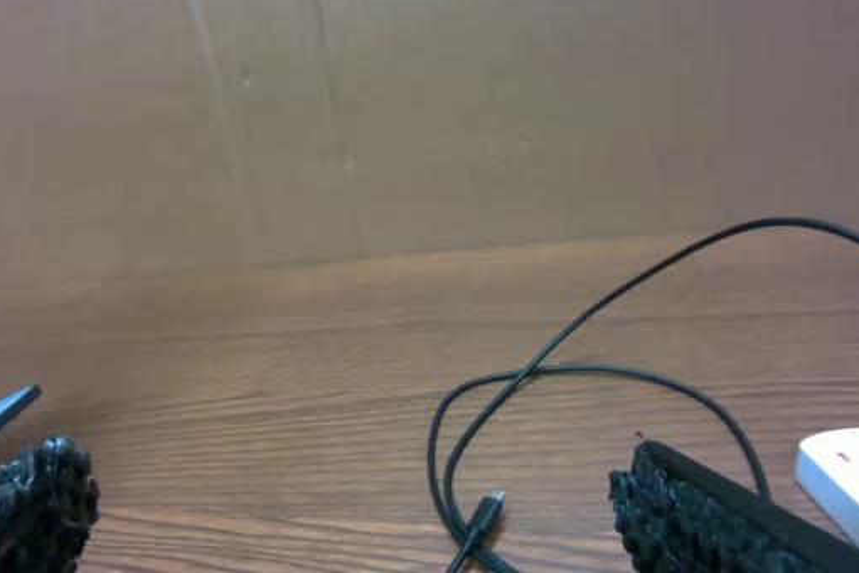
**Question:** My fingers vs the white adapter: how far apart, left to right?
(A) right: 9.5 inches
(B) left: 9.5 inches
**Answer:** A

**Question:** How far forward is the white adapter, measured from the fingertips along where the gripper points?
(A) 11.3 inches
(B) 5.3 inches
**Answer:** B

